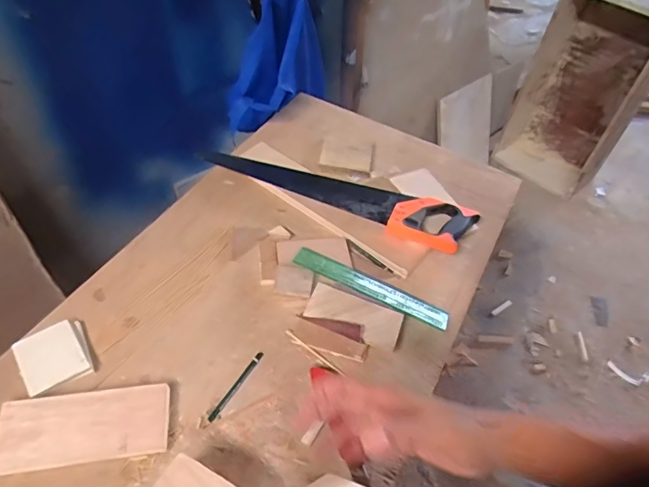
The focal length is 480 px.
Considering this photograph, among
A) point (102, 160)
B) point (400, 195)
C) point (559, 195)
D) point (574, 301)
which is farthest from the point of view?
point (559, 195)

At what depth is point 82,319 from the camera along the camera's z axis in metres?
0.690

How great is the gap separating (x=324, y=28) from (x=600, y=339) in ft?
4.469

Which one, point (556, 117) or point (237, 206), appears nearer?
point (237, 206)

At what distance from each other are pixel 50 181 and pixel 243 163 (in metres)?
0.391

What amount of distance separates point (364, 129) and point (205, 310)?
52.6 centimetres

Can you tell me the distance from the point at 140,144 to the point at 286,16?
1.391ft

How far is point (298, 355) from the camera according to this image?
2.236 ft

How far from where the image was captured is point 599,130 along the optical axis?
6.881 ft

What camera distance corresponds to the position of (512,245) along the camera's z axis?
6.201 feet

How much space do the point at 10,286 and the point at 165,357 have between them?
428mm

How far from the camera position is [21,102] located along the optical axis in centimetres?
84.6

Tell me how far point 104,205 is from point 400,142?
26.18 inches

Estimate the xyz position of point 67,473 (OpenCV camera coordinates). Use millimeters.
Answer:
(-300, 268, 562)

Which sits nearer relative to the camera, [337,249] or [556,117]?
[337,249]

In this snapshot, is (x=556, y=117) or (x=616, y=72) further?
(x=556, y=117)

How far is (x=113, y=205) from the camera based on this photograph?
42.79 inches

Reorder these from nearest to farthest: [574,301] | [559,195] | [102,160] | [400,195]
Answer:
[400,195] → [102,160] → [574,301] → [559,195]

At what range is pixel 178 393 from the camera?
2.085 ft

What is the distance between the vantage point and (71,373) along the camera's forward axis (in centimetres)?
62.3

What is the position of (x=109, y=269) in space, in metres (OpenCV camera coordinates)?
(-0.332, 0.040, 0.744)

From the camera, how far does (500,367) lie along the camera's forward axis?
5.097ft

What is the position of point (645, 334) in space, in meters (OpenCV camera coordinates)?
(1.112, 0.316, 1.669)
